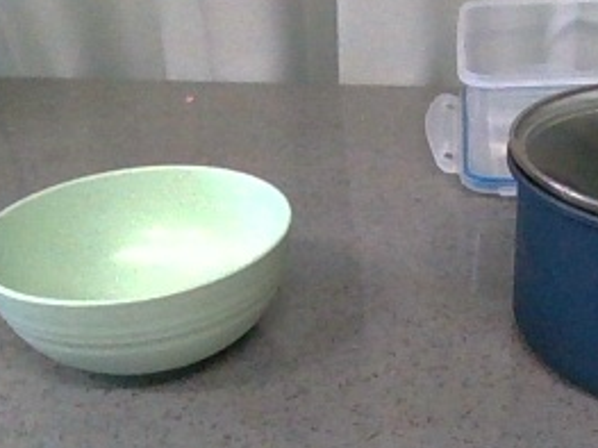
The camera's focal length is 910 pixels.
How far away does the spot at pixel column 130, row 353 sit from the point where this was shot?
Close to 37.2 cm.
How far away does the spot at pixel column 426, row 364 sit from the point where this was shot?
Close to 39.5 cm.
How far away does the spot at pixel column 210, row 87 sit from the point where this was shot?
Close to 78.6 cm.
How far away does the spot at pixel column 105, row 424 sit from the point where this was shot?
Close to 37.8 cm.
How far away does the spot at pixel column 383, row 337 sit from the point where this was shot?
Close to 41.7 cm.
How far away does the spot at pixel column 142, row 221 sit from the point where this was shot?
Close to 47.2 cm.
